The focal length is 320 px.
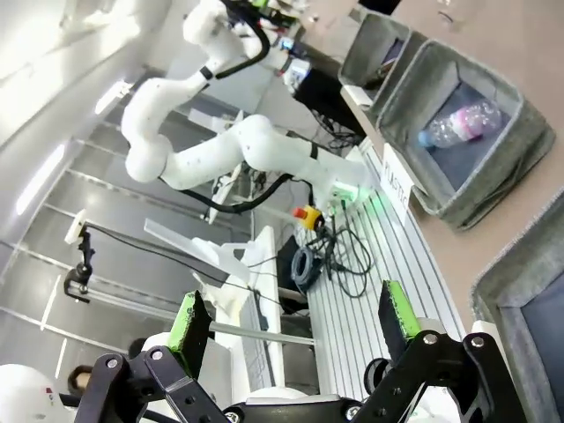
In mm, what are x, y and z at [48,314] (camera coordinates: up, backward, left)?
(-930, -2442, 2259)

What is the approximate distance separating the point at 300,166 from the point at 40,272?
306.0 cm

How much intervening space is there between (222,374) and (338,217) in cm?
73.0

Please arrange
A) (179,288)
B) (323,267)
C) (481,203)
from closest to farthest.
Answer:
(481,203) → (323,267) → (179,288)

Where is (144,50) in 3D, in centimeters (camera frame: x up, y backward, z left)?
(279.6, -453.0, 230.3)

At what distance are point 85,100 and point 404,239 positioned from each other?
3.963m

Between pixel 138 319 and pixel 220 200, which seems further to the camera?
pixel 138 319

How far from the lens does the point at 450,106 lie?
52.5 cm

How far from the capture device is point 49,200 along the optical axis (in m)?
2.937

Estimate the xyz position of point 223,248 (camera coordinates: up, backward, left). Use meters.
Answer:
(-0.119, -1.261, 0.233)

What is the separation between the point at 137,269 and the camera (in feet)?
10.574

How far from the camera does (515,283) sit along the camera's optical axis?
32.6 cm

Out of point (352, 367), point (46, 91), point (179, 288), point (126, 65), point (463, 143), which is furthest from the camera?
point (126, 65)

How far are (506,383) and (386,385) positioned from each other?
0.127 feet

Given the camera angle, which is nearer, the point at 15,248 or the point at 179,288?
the point at 15,248

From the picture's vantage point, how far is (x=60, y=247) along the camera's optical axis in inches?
110.55

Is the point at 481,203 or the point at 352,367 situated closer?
the point at 481,203

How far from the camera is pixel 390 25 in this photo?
677 millimetres

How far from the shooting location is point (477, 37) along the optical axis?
0.501m

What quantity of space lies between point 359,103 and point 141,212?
341.9cm

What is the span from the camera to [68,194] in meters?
3.111

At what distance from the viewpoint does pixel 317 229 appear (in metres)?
1.118

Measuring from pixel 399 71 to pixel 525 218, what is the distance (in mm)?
385
